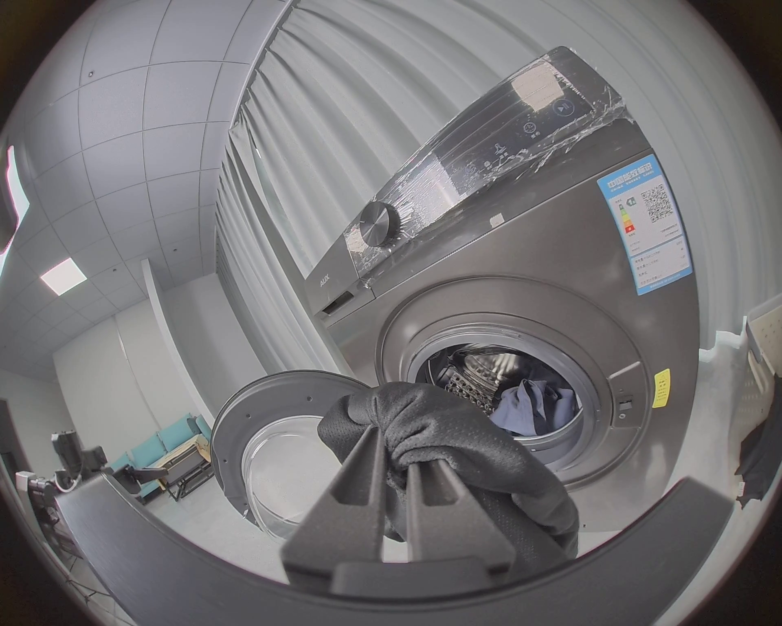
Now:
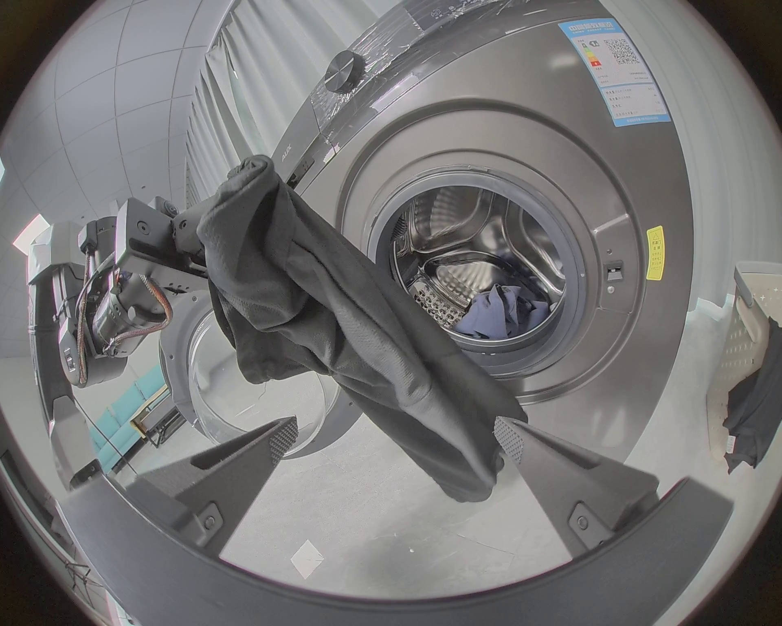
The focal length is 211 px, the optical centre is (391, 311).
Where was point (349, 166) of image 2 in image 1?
[387, 310]
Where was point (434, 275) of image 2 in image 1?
[462, 364]
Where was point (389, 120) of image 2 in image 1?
[424, 281]
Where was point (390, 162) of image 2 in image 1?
[426, 313]
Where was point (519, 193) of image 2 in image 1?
[544, 352]
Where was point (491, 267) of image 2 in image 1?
[517, 356]
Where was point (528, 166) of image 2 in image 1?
[551, 328]
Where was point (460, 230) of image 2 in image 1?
hidden
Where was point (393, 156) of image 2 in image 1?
[428, 309]
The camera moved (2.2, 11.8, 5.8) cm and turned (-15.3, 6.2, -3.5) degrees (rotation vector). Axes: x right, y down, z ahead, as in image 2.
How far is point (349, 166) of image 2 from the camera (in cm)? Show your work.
In image 1: (387, 310)
Lens distortion: too large to triangulate
Estimated depth ~ 26.3 cm
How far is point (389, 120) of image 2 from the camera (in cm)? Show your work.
In image 1: (424, 281)
Lens distortion: too large to triangulate
Estimated depth ~ 19.6 cm
